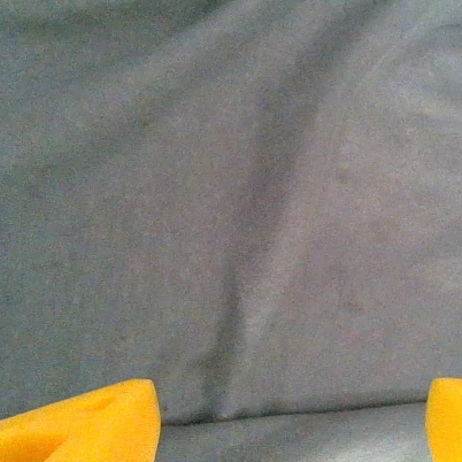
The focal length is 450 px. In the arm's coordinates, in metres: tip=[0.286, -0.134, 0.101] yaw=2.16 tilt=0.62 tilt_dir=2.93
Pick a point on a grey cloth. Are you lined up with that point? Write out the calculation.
Grey cloth: at (297, 189)
Where the gripper would land if lowered straight down: (190, 321)
Error right in the image ~ 0.044 m
Error up in the image ~ 0.050 m
Image right, in the arm's axes = (cos(yaw), sin(yaw)) = (cos(2.16), sin(2.16)) = (-0.556, 0.831)
Image up, in the arm's axes = (-sin(yaw), cos(yaw)) = (-0.831, -0.556)
Move = error right * image right + error up * image up = 0.044 * (-0.556, 0.831) + 0.050 * (-0.831, -0.556) = (-0.066, 0.009) m
Goal = tip + move = (0.286, -0.134) + (-0.066, 0.009) = (0.220, -0.125) m
Distance to move = sqrt((-0.066)**2 + 0.009**2) = 0.067 m
Lined up (within 0.02 m)? 0.067 >= 0.02, so no
